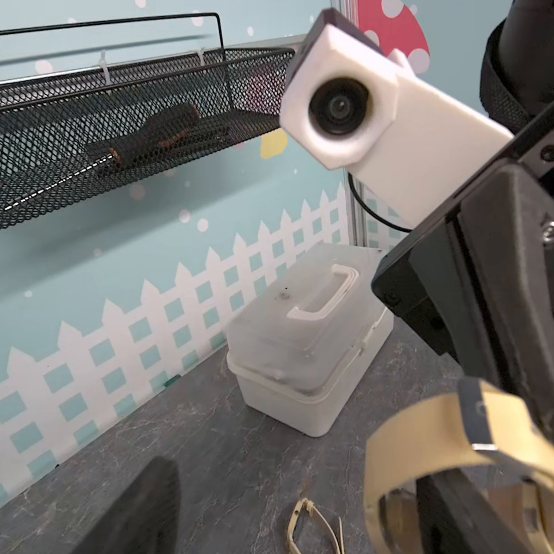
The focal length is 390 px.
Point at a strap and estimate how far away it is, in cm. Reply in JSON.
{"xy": [303, 505], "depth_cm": 41.8}
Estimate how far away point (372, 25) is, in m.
0.755
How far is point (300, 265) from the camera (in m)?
0.612
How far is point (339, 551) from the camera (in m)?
0.374
